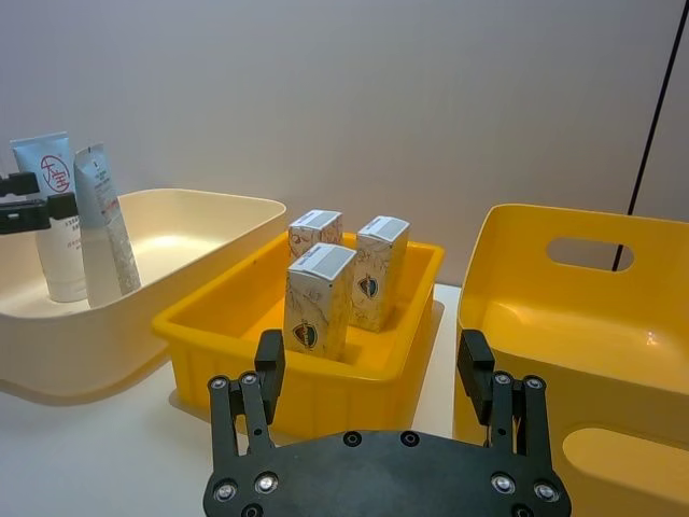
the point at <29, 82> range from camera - 67.3 centimeters
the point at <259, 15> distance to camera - 49.7 centimeters
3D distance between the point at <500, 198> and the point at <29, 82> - 74.2 centimeters
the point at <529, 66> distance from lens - 42.0 centimeters
